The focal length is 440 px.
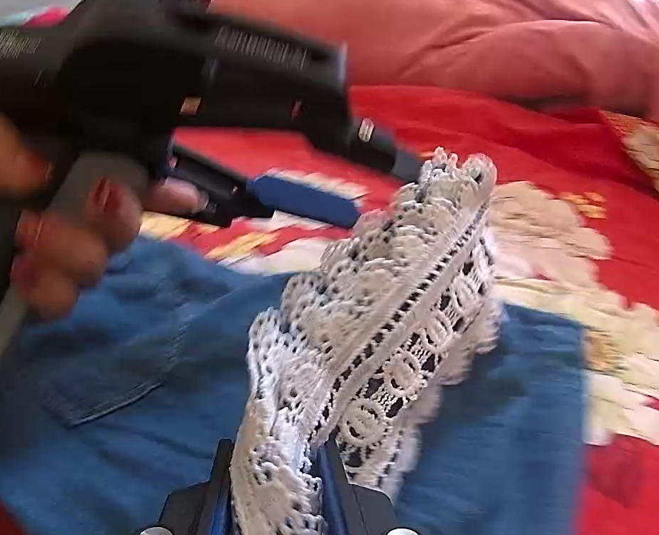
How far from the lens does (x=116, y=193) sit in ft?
0.42

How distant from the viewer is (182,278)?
253 millimetres

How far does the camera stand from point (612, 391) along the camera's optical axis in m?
0.20

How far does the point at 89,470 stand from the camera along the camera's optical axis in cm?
14.2

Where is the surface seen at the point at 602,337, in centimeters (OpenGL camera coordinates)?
(17.1, -3.5, -23.3)

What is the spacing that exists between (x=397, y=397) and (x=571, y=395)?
0.393 ft

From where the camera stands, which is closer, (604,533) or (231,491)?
(231,491)

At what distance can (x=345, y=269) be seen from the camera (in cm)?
14.3

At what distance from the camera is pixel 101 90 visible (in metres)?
0.11

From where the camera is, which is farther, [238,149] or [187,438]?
[238,149]

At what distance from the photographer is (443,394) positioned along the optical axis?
0.19 meters

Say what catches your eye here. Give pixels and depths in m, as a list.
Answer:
- blue denim pants (151, 419): 0.168 m

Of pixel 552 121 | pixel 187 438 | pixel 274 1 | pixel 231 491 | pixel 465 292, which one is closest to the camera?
pixel 231 491

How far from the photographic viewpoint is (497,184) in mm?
403

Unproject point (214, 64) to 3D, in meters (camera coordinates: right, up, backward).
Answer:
(-0.031, 0.060, -0.115)

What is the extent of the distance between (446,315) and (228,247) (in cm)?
21.5

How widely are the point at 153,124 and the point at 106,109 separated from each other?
0.02 metres

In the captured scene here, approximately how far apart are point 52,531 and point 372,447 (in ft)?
0.41
